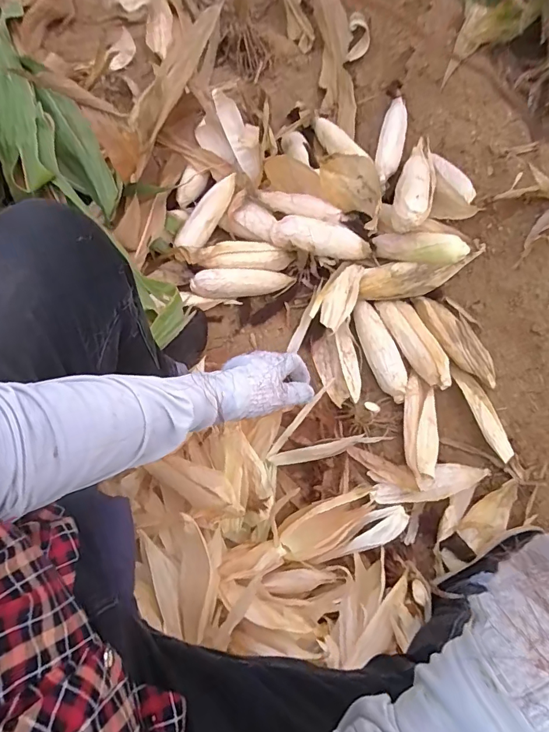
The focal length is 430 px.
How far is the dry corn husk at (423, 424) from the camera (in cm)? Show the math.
Edges: (421, 380), (421, 489)
Actual size ≈ 20.2 cm
Size in the image = 489 - 380 = 109 px
Distance = focal length * actual size / size in the image = 430 * 20.2 / 109 = 79.7 cm
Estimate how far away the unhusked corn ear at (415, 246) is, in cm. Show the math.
Edges: (374, 245), (470, 249)
Actual size ≈ 18.2 cm
Size in the image = sqrt((470 - 374)^2 + (249 - 245)^2) = 96 px
Distance = focal length * actual size / size in the image = 430 * 18.2 / 96 = 81.5 cm
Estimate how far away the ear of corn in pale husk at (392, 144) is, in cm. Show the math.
Edges: (402, 96), (382, 192)
Actual size ≈ 20.7 cm
Size in the image = sqrt((402 - 382)^2 + (192 - 96)^2) = 98 px
Distance = focal length * actual size / size in the image = 430 * 20.7 / 98 = 90.8 cm
